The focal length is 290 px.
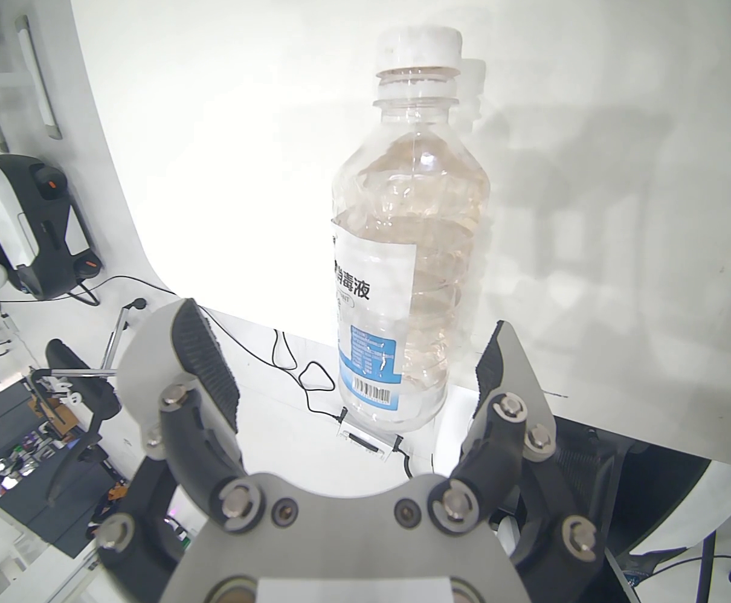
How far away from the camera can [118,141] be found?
21.8cm

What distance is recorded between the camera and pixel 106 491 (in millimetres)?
4014

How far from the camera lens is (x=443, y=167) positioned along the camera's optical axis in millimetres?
99

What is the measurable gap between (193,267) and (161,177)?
0.257ft

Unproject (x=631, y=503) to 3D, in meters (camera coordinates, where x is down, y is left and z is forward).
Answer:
(0.420, -0.557, 0.563)

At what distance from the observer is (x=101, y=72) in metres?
0.191

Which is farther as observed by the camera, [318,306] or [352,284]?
[318,306]

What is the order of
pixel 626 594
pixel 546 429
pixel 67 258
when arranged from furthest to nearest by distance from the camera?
pixel 67 258 → pixel 626 594 → pixel 546 429

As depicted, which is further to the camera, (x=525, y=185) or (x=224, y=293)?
(x=224, y=293)

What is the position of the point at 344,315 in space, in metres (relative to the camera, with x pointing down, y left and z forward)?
(0.006, 0.009, 0.128)

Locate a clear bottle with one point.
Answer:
(405, 246)

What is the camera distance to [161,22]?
15.9cm

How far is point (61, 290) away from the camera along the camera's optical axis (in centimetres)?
129.3

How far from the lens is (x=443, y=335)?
0.131 metres

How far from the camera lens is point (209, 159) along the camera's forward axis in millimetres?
194

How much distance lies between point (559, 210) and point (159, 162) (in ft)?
0.888

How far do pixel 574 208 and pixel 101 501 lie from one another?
21.554 ft

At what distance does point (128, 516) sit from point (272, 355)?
1260mm
